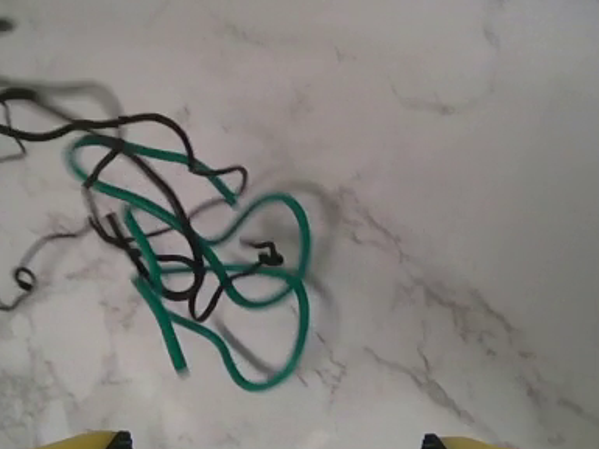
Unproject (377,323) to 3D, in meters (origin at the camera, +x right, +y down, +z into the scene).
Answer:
(0.021, 0.027, 0.168)

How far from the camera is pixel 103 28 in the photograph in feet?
0.920

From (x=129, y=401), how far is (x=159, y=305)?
0.119 ft

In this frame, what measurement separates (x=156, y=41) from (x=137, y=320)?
0.381ft

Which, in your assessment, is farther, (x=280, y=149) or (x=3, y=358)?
(x=3, y=358)

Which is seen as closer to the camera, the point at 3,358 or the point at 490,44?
the point at 490,44

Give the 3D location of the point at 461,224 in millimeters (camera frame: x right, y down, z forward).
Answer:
(42, 0, 160)

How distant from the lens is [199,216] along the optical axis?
21.7 cm

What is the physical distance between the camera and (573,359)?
0.139 meters

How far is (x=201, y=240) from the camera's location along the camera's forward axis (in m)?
0.214

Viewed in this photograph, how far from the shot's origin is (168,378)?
0.686ft

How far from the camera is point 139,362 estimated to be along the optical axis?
8.64 inches

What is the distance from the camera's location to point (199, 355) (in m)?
0.203

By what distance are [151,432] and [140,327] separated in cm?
3.8

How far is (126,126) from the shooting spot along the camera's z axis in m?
0.254

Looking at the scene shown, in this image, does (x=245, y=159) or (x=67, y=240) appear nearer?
(x=245, y=159)

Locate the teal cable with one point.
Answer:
(243, 263)

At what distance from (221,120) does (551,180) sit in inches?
4.61
